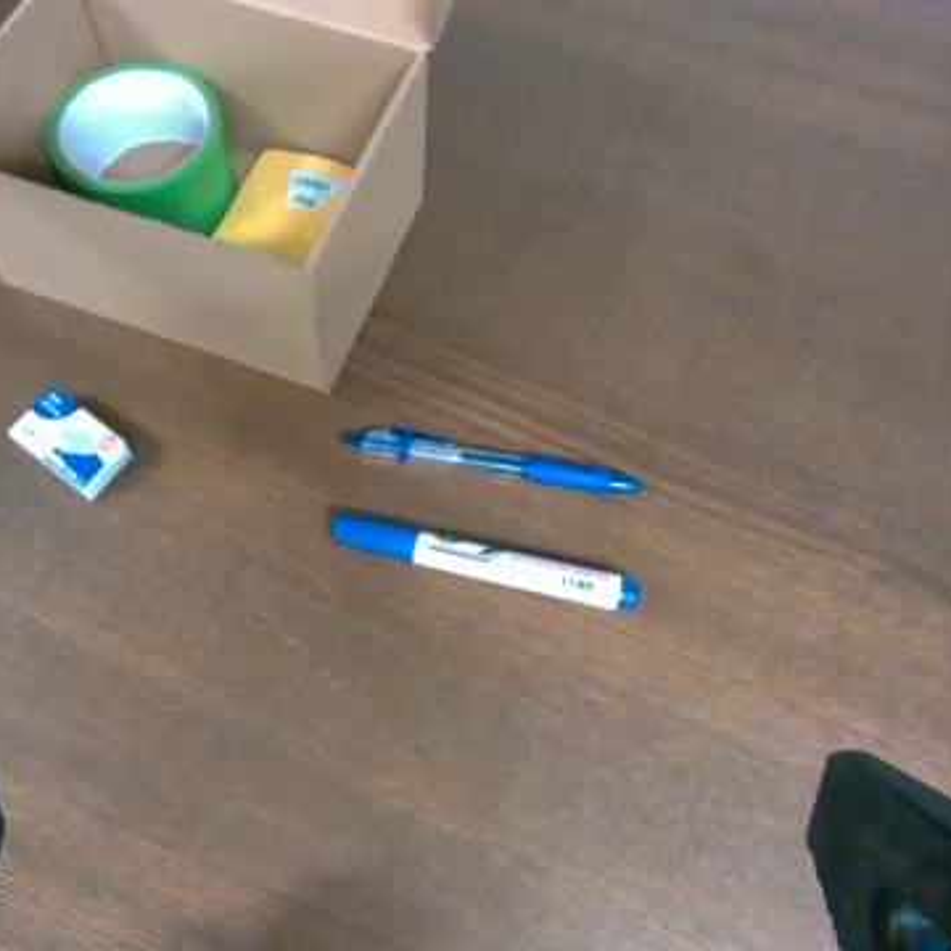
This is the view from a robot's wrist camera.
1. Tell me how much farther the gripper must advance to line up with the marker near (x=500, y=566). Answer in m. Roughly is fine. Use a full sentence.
To be level with the marker near (x=500, y=566), the gripper must still advance 0.26 m.
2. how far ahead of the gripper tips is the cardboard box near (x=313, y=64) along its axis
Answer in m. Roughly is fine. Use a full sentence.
Moving straight along its axis, the tool tip reaches the level of the cardboard box near (x=313, y=64) after 0.41 m.
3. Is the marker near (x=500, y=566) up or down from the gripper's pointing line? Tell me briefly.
You'd move down.
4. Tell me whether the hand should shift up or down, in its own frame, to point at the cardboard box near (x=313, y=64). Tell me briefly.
Go up.
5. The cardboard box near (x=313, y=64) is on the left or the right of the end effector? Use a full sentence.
Relative to the gripper, the cardboard box near (x=313, y=64) is on the left.
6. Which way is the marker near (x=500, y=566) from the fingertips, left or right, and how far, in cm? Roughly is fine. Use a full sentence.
The lateral offset of the marker near (x=500, y=566) from the gripper fingertips is 4 cm right.
